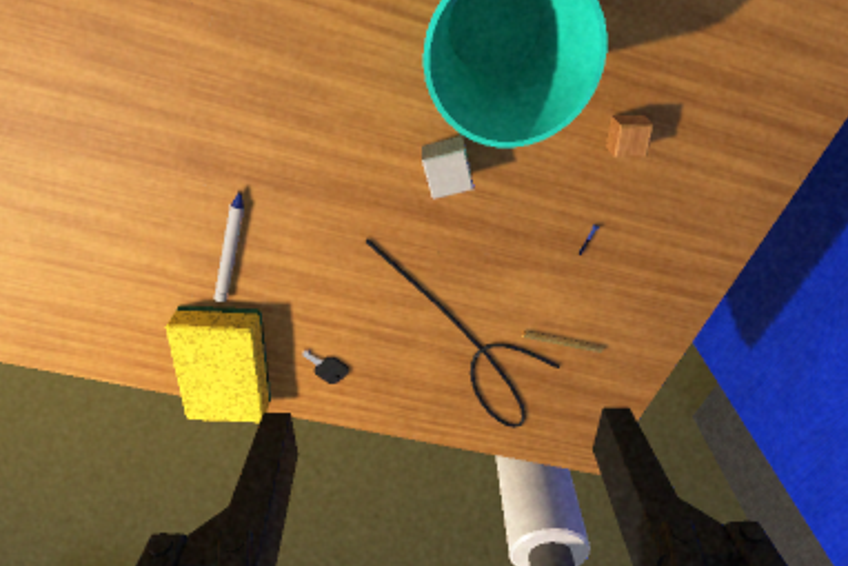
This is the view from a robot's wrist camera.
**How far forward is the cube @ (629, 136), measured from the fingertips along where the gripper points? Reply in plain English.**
25.0 cm ahead.

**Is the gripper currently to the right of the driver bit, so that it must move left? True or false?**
False

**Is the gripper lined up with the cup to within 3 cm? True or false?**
False

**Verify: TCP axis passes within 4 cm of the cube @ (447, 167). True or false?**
True

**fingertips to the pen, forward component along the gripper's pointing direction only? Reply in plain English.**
26.7 cm forward.

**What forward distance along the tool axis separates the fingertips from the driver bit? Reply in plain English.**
Approx. 26.5 cm.

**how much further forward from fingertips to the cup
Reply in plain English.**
27.0 cm.

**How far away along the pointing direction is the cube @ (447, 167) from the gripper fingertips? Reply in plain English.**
About 24.5 cm along the axis.

